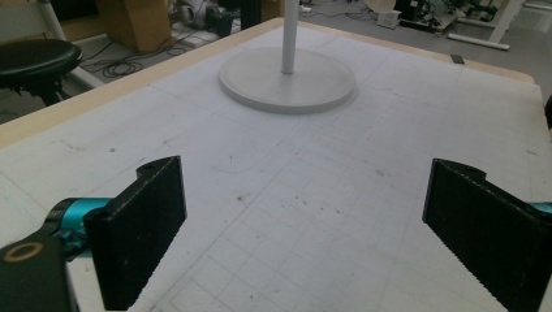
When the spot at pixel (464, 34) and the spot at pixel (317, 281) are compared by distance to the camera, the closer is the spot at pixel (317, 281).
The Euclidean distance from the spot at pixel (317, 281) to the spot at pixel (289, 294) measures two centimetres.
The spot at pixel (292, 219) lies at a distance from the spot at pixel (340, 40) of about forty-nine centimetres.
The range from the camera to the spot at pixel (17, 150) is twenty-nine centimetres.
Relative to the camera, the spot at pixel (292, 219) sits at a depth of twenty-five centimetres.
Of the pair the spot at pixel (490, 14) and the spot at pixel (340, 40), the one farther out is the spot at pixel (490, 14).
